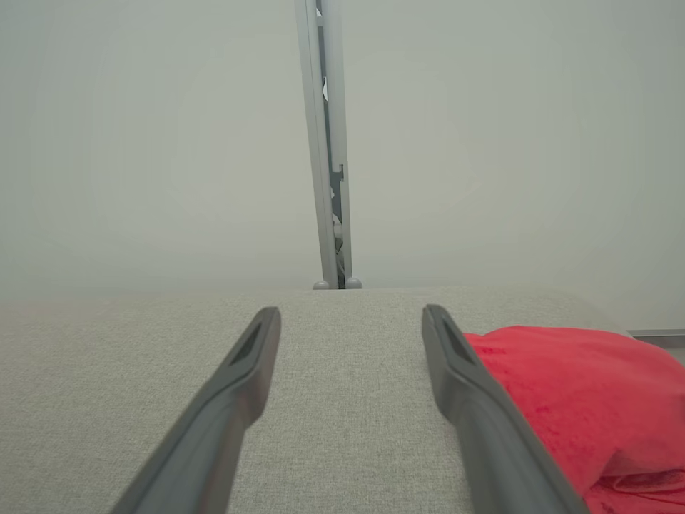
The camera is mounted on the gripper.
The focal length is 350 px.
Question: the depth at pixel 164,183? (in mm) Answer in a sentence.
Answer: Pixel 164,183 is at a depth of 758 mm.

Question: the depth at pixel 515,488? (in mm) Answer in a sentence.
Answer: Pixel 515,488 is at a depth of 53 mm.

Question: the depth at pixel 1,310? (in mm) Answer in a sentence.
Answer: Pixel 1,310 is at a depth of 539 mm.

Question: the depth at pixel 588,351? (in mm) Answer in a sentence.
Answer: Pixel 588,351 is at a depth of 282 mm.

